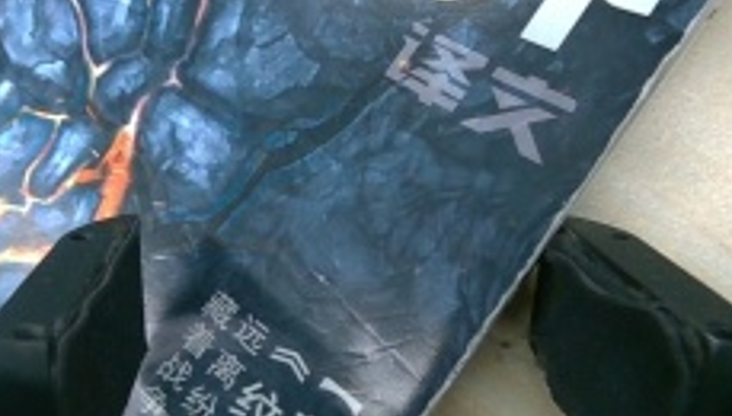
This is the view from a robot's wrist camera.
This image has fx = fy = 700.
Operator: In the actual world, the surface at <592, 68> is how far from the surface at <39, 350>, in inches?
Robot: About 3.4 in apart.
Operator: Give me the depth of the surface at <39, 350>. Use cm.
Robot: About 6.1 cm from the camera.
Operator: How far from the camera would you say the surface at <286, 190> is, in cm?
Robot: Around 11.2 cm.
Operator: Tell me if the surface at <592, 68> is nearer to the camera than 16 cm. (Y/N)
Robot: Y
